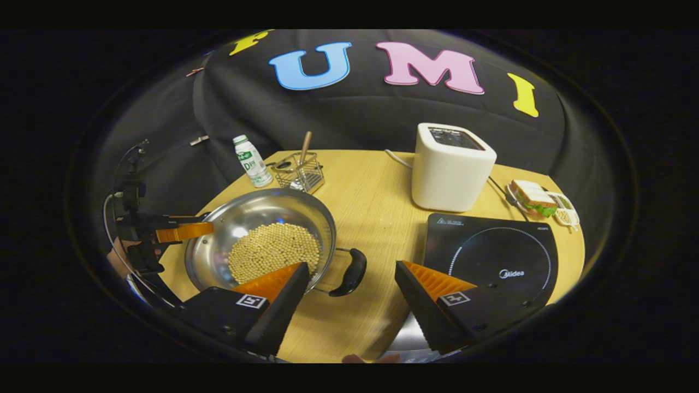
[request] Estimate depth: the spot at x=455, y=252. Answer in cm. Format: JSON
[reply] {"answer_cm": 17.7}
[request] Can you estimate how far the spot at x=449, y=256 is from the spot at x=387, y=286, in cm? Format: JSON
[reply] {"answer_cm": 10.0}
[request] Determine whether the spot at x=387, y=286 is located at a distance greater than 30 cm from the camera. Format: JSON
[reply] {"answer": false}
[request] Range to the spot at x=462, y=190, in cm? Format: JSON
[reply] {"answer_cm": 23.3}
